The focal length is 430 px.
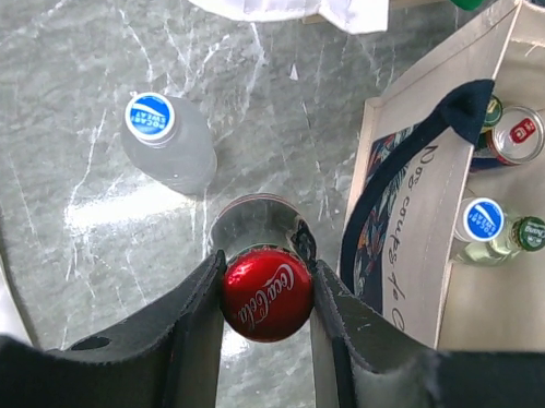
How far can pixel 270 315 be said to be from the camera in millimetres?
92

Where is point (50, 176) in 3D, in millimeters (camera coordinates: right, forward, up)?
(-234, 459, 29)

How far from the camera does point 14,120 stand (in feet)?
1.507

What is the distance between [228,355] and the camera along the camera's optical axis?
6.7 centimetres

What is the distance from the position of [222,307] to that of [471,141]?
0.182 m

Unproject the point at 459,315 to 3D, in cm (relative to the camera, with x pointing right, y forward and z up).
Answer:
(20.7, 46.2, -12.4)

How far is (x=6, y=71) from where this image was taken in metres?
0.461

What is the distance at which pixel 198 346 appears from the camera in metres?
0.073

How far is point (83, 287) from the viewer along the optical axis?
1.496ft

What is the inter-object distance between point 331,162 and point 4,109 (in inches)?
13.92

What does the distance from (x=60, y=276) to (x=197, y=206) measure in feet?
0.526

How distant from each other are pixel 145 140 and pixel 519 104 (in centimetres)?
31.1

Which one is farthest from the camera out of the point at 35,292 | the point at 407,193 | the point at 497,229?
the point at 35,292

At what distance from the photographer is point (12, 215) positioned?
454 millimetres

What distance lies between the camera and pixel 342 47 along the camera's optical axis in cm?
49.3

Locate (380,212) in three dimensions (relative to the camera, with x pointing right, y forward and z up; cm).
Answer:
(9.0, 35.1, -0.7)

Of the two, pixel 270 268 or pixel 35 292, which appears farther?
pixel 35 292

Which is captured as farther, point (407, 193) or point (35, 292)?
point (35, 292)

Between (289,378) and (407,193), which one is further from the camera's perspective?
(407,193)

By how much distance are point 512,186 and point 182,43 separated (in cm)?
38.1

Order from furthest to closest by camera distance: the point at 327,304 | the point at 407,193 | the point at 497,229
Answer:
the point at 407,193, the point at 497,229, the point at 327,304

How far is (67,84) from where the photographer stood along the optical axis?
46.6cm

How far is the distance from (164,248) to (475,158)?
12.93 inches
